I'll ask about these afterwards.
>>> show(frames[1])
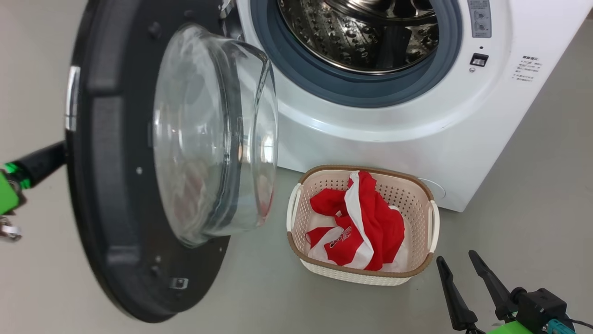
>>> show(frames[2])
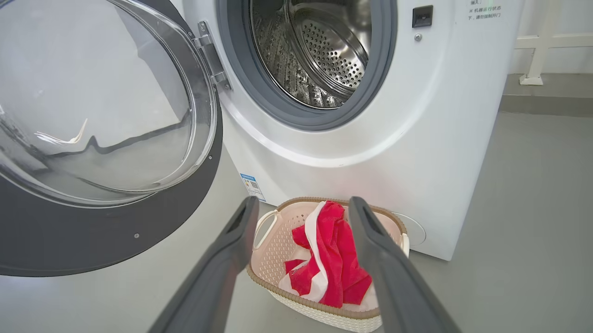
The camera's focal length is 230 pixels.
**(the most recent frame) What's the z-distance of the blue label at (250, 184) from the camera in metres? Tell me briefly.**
Maybe 0.752 metres.

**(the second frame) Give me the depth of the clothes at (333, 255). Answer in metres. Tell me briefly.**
That's 0.418 metres.

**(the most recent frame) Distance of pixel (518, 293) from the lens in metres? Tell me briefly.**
0.426 metres or so.

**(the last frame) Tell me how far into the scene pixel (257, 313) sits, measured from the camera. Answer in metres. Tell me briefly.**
I'd say 0.528 metres.

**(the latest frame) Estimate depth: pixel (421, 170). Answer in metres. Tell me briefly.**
The camera is 0.380 metres from pixel (421, 170).

